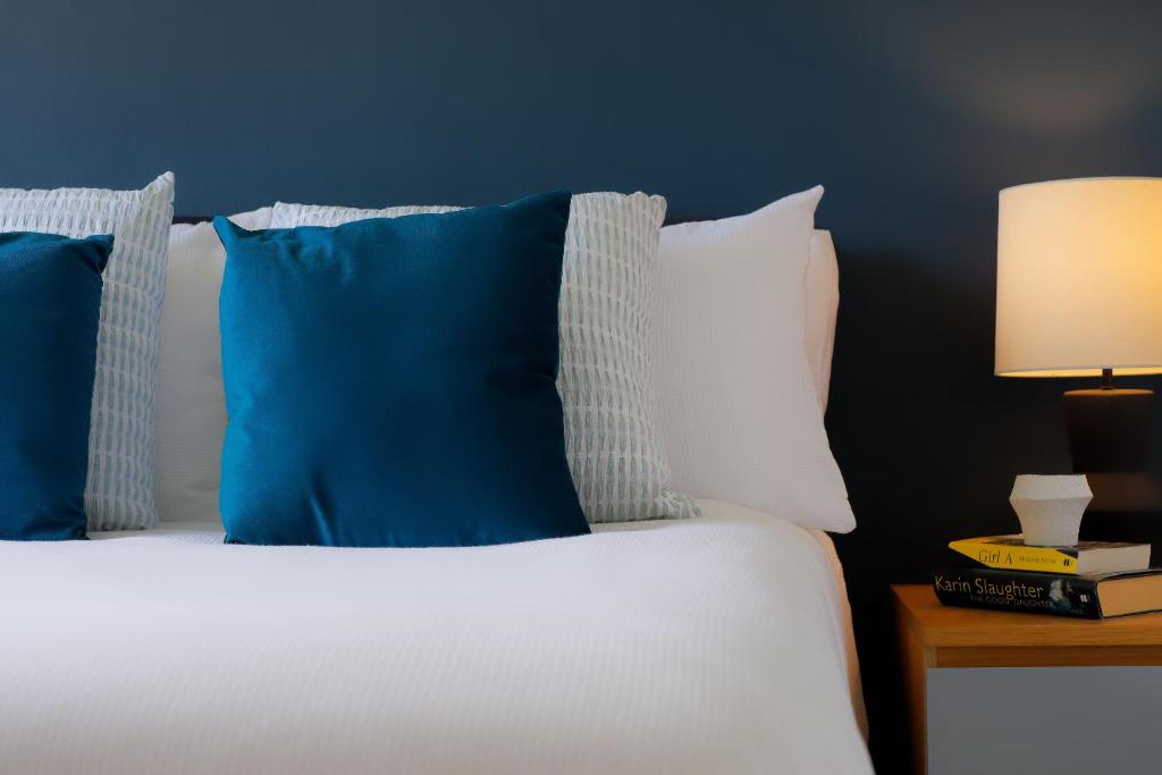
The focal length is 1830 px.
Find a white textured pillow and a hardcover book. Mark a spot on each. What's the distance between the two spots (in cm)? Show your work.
White textured pillow: at (595, 350), depth ≈ 241.1 cm
Hardcover book: at (1053, 554), depth ≈ 245.7 cm
Offset across the image ≈ 67.3 cm
Depth offset = 245.7 - 241.1 = 4.6 cm
Straight-line distance = √(offset across the image² + depth offset²) = √(67.3² + 4.6²) = 67.5 cm
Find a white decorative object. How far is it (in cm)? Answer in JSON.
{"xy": [1051, 507], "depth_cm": 250.6}
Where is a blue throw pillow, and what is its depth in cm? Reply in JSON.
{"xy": [395, 380], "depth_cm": 222.2}
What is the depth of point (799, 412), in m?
2.617
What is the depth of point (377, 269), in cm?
229.9
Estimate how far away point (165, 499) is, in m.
2.539
